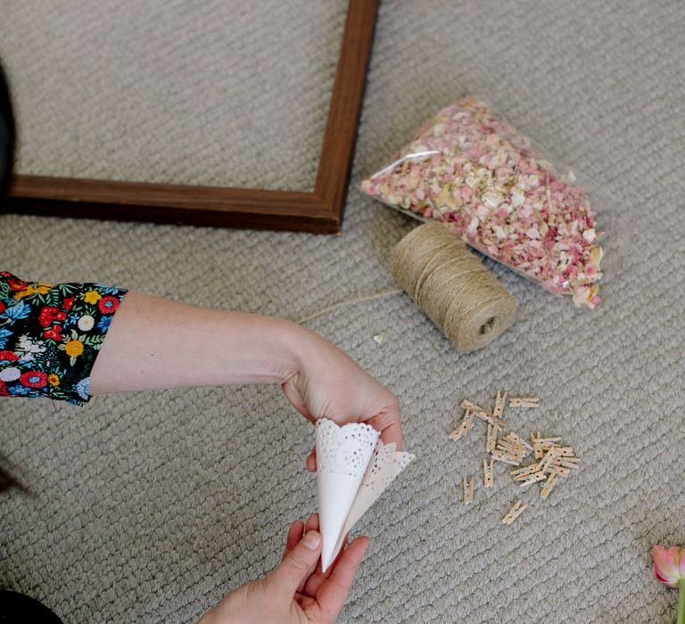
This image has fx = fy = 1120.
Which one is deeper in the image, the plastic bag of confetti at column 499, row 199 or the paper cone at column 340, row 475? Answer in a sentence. For the paper cone at column 340, row 475 versus the plastic bag of confetti at column 499, row 199, the deeper object is the plastic bag of confetti.
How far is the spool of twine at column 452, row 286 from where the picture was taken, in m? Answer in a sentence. The camera is separated from the spool of twine at column 452, row 286 by 1.105 m.
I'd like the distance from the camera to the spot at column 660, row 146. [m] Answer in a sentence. The range from the camera to the spot at column 660, row 146 is 1.214 m.
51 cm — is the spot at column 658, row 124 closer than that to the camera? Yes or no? No.
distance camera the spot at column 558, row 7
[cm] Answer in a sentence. The camera is separated from the spot at column 558, row 7 by 129.1 cm.
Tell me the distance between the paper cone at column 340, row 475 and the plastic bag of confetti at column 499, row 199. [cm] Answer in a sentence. As the crow flies, the paper cone at column 340, row 475 to the plastic bag of confetti at column 499, row 199 is 34.4 cm.
